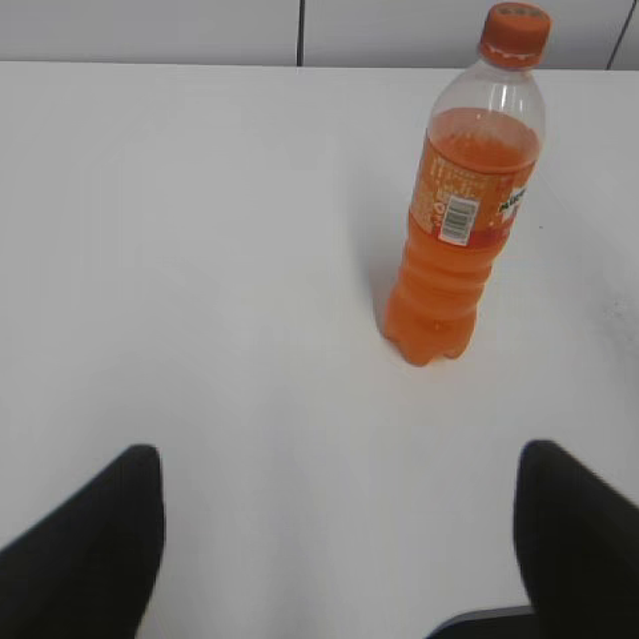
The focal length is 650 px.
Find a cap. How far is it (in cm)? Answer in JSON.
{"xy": [515, 32], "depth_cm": 25.7}
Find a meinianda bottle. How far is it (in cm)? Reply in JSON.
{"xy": [453, 233], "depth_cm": 31.2}
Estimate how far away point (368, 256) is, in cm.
43.3
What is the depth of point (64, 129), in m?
0.50
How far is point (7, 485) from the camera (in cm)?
30.9
